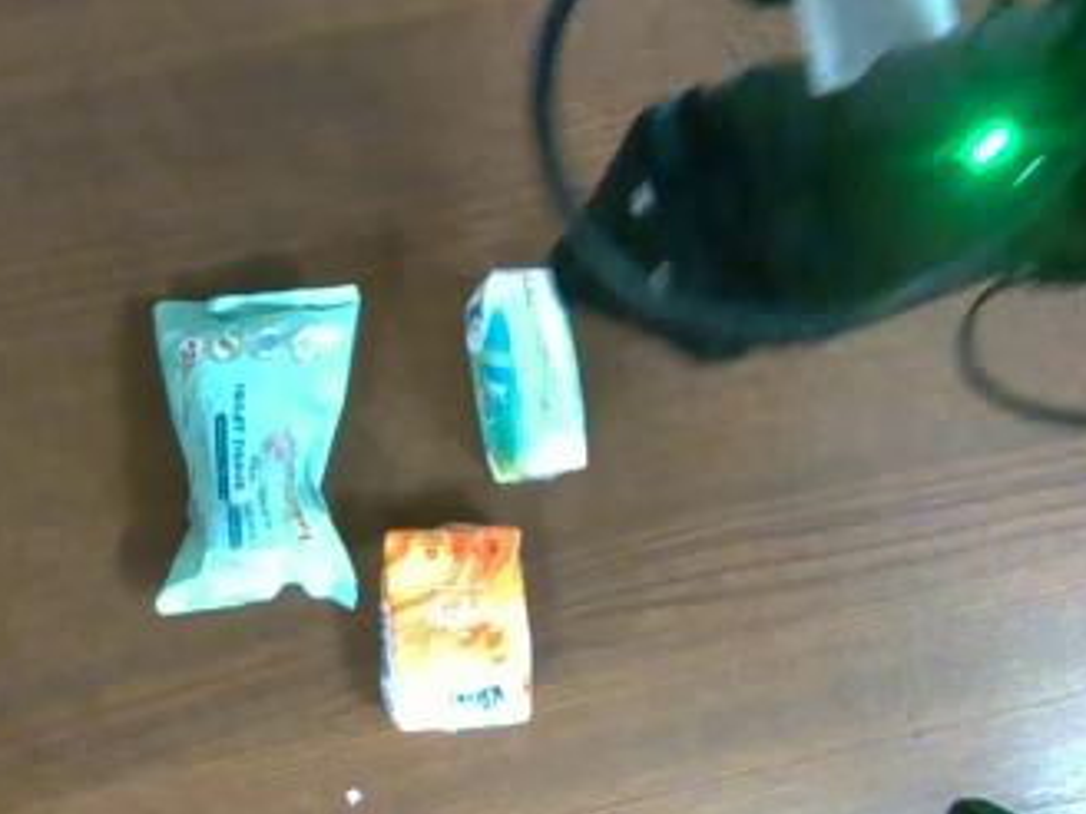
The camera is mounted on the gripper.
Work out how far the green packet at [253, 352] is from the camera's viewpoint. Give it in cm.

39.4 centimeters

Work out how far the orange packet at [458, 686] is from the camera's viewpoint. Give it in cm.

40.3 centimeters

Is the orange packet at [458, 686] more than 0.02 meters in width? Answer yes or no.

yes

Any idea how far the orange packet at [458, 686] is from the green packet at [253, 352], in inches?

5.7 inches

